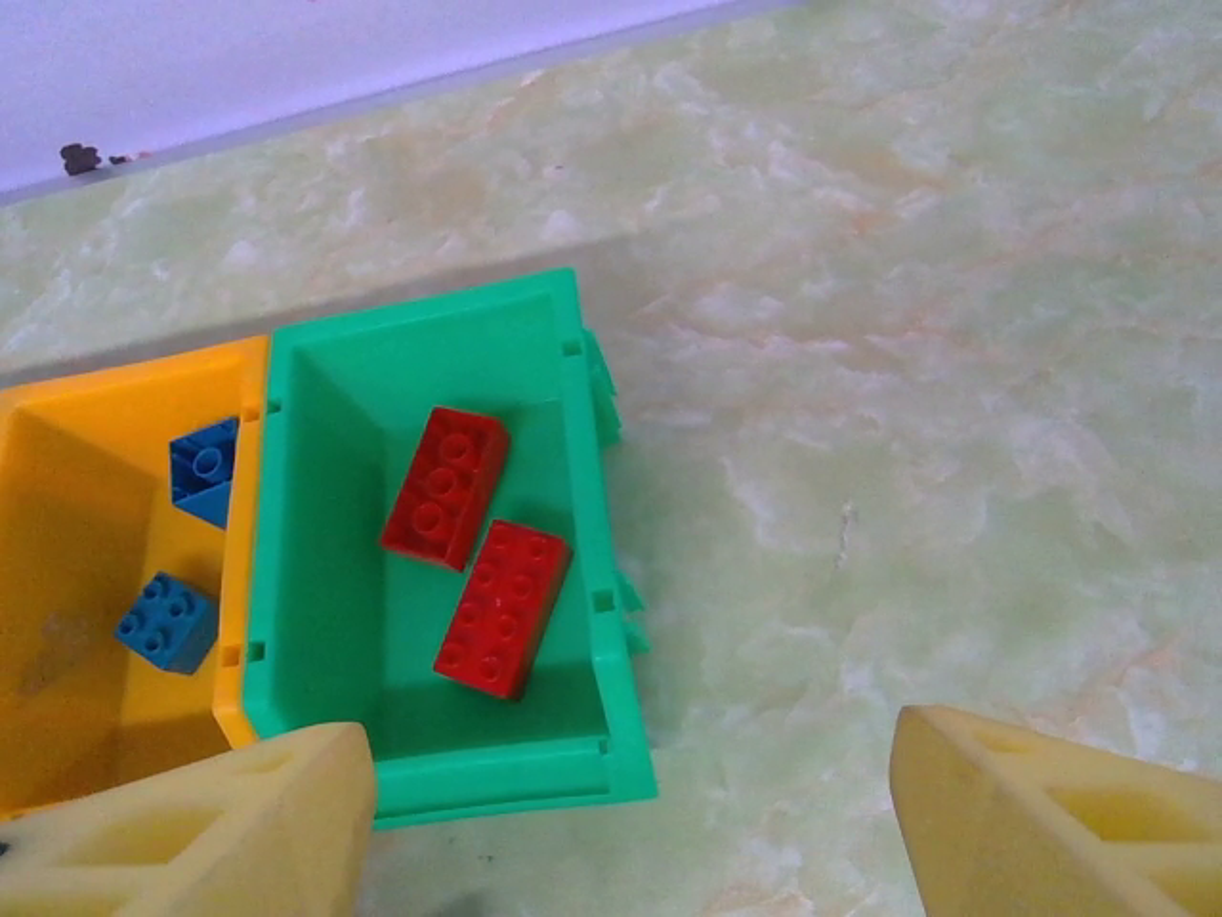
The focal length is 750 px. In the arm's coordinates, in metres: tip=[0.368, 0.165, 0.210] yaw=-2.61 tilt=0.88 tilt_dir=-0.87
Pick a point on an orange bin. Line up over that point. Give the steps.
Orange bin: at (58, 497)
Spot straight below the gripper: (738, 780)
Offset right in the picture ≈ -0.266 m
Offset up in the picture ≈ 0.110 m
Picture right, in the arm's axes = (cos(yaw), sin(yaw)) = (cos(-2.61), sin(-2.61)) = (-0.862, -0.507)
Picture up, in the arm's axes = (-sin(yaw), cos(yaw)) = (0.507, -0.862)
Move = offset right × picture right + offset up × picture up = -0.266 × (-0.862, -0.507) + 0.110 × (0.507, -0.862) = (0.285, 0.040) m
Target = tip + move = (0.368, 0.165) + (0.285, 0.040) = (0.653, 0.205) m
Distance to move = √(0.285² + 0.040²) = 0.288 m
Lined up before the move (within 0.02 m)? 0.288 ≥ 0.02, so no
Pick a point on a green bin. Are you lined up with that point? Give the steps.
Green bin: at (316, 631)
Spot straight below the gripper: (738, 780)
Offset right in the picture ≈ -0.138 m
Offset up in the picture ≈ 0.049 m
Picture right, in the arm's axes = (cos(yaw), sin(yaw)) = (cos(-2.61), sin(-2.61)) = (-0.862, -0.507)
Picture up, in the arm's axes = (-sin(yaw), cos(yaw)) = (0.507, -0.862)
Move = offset right × picture right + offset up × picture up = -0.138 × (-0.862, -0.507) + 0.049 × (0.507, -0.862) = (0.144, 0.028) m
Target = tip + move = (0.368, 0.165) + (0.144, 0.028) = (0.512, 0.193) m
Distance to move = √(0.144² + 0.028²) = 0.147 m
Lined up (within 0.02 m)? 0.147 ≥ 0.02, so no
